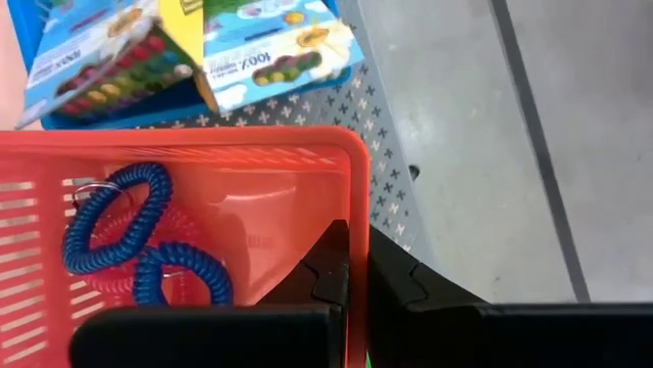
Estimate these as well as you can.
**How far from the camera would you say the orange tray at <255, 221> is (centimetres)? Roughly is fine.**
Its depth is about 17 centimetres.

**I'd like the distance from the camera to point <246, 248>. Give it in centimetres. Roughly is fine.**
17 centimetres, roughly.

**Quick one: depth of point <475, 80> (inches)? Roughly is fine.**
Close to 57 inches.

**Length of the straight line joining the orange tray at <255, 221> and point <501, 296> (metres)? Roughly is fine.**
approx 1.56 metres

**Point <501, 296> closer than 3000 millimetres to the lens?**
Yes.

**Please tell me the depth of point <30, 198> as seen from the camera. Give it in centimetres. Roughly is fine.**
It's 15 centimetres away.

